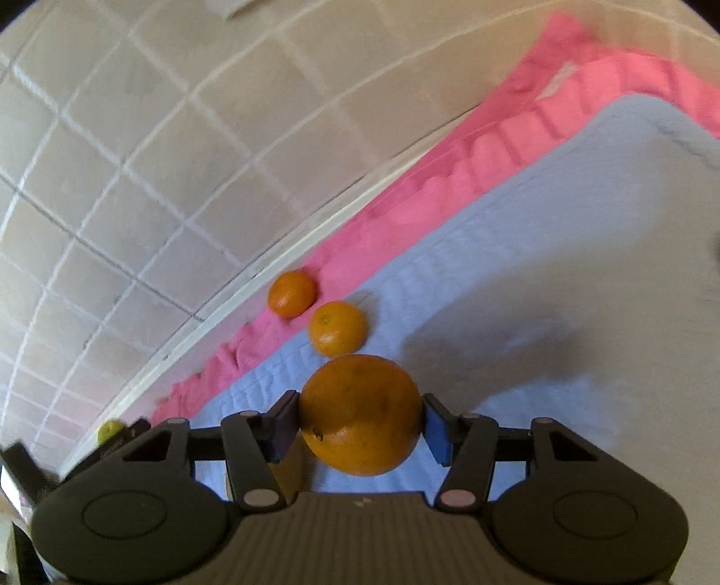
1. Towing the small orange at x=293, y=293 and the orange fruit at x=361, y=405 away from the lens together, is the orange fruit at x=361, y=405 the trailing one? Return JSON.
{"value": "yes"}
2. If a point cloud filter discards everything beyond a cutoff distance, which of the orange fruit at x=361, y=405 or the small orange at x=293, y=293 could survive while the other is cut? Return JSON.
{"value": "the orange fruit"}
